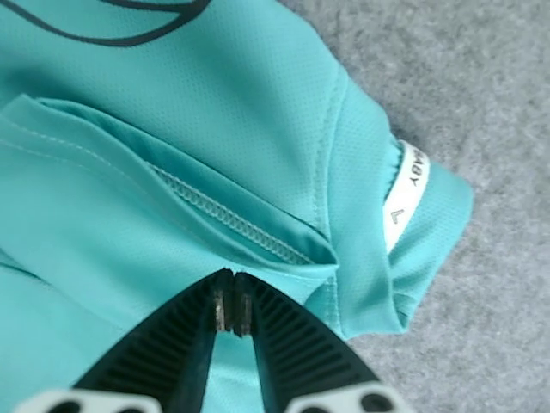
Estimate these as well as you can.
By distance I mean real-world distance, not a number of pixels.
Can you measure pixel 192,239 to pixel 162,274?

1.6 centimeters.

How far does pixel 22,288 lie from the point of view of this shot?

13.6 centimeters.

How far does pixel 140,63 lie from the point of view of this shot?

13.0 centimeters.

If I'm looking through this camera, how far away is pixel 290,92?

12.4 centimeters.

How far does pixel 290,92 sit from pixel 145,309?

8.8 centimeters.

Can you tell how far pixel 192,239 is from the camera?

13.1 centimeters.

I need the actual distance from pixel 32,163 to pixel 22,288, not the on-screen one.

4.4 centimeters.

